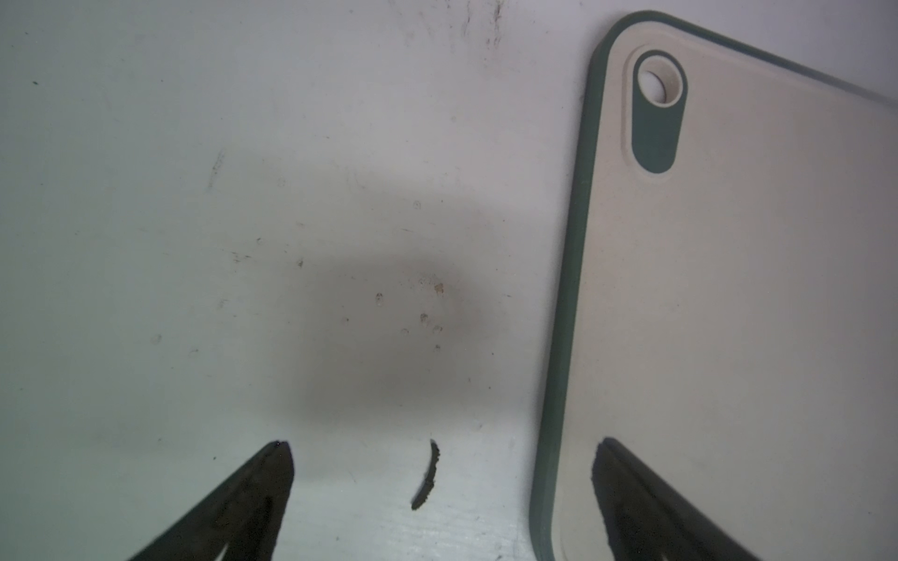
lateral move to align with the small dark scrap located at <422, 493>: 10 millimeters left
the small dark scrap located at <422, 493> forward distance from tips along the gripper's pointing direction: 17 millimeters
in-hand camera vertical offset from the gripper's centerline to the small dark scrap located at <422, 493>: 49 millimeters down
